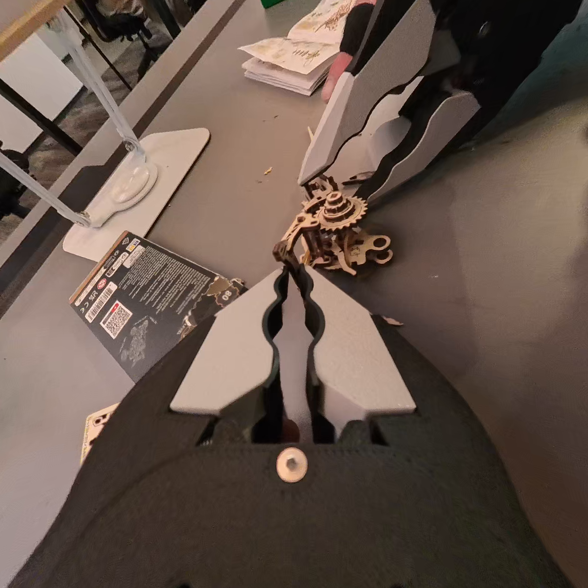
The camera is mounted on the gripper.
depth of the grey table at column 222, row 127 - 335 millimeters
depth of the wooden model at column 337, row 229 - 146 millimeters
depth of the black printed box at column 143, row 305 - 200 millimeters
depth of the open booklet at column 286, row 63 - 304 millimeters
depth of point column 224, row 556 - 39 millimeters
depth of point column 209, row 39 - 506 millimeters
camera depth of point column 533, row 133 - 174 millimeters
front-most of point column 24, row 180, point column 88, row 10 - point column 24, row 180
